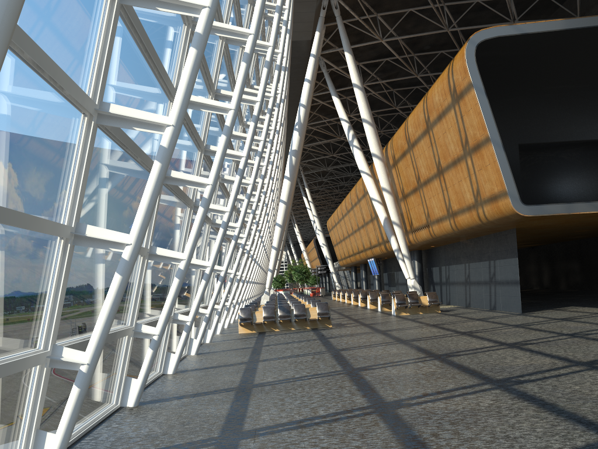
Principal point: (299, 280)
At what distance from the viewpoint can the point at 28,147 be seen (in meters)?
3.73

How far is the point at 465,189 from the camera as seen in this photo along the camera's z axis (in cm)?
1726

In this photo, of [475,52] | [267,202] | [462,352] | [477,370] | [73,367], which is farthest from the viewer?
[267,202]

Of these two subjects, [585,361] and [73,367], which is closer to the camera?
[73,367]

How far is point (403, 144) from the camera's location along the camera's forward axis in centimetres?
2194

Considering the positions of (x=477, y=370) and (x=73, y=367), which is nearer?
(x=73, y=367)

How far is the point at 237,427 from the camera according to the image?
19.1 ft

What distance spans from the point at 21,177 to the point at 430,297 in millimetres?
19342

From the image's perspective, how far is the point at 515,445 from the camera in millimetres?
4587

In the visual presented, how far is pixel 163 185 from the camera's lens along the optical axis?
305 inches

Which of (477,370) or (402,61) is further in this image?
(402,61)

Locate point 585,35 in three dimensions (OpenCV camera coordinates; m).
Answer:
(8.50, -7.26, 15.27)

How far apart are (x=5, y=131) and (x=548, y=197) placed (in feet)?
77.5

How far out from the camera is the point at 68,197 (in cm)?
455

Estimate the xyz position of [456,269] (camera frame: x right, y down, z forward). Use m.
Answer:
(7.52, -0.51, 24.51)

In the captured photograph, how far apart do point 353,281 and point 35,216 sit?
50012mm

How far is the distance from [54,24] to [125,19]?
1.48 m

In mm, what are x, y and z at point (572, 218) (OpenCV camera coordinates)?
(8583, -1928, 16151)

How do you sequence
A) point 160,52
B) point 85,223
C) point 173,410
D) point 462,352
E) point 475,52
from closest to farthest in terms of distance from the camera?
point 85,223
point 160,52
point 173,410
point 462,352
point 475,52

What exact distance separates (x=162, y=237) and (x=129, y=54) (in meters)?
3.39

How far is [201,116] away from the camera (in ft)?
31.3

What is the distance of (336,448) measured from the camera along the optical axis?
4.84m

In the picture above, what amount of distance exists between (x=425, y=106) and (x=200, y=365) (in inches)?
506
